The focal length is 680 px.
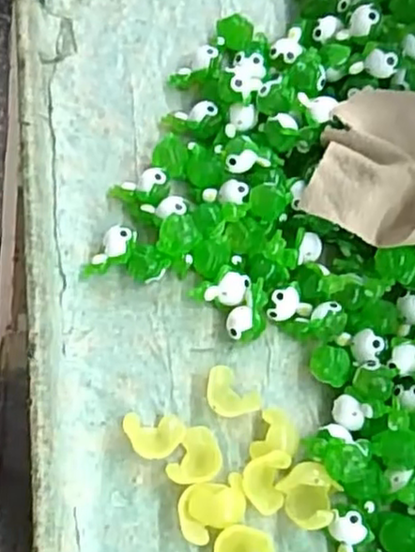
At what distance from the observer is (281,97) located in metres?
0.297

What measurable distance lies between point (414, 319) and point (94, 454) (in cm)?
14.2

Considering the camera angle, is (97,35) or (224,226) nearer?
(224,226)

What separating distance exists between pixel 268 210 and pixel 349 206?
34mm

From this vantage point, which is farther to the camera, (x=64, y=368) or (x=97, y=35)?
(x=97, y=35)

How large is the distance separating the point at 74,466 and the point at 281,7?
0.246m

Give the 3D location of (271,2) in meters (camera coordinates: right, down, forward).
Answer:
(0.032, -0.137, 0.351)

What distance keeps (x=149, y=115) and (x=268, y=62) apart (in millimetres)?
59

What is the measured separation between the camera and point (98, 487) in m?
0.252

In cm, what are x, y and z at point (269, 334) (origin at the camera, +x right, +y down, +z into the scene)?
(2.6, 2.5, 28.4)

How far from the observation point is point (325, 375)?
0.270m

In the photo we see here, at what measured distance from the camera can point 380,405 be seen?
255 mm

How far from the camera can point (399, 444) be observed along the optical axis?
9.93 inches

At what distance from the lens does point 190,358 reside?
276mm

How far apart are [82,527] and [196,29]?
0.774 feet

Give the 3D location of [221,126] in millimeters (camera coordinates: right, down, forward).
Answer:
(6, -65, 306)

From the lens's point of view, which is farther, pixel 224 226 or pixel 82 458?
pixel 224 226

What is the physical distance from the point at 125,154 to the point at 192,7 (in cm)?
9.1

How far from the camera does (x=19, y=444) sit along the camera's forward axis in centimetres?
26.1

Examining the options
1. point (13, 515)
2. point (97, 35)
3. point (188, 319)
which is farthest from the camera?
point (97, 35)

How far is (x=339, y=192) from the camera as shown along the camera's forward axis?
27.8 centimetres

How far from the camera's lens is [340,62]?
1.002ft

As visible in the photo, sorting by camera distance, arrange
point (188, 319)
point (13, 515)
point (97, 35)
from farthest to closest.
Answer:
1. point (97, 35)
2. point (188, 319)
3. point (13, 515)
